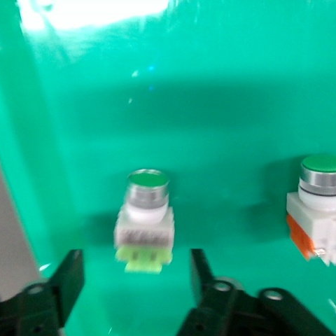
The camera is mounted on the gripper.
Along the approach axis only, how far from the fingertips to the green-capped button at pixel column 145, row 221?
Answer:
12 millimeters ahead.
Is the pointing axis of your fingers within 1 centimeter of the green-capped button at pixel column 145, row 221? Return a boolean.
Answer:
false
